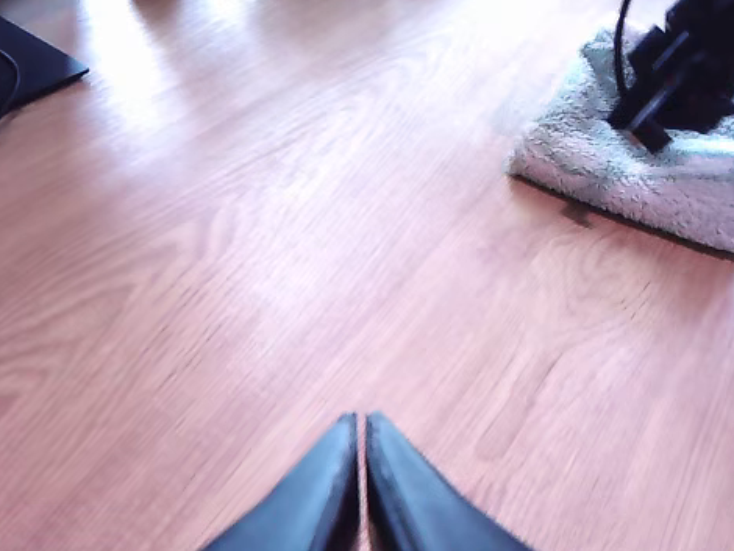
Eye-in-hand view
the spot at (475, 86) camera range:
0.504 m
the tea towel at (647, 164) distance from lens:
0.391 m
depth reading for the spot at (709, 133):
0.407 m
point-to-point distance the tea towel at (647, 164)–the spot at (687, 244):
0.051 m
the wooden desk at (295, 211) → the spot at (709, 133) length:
0.236 m
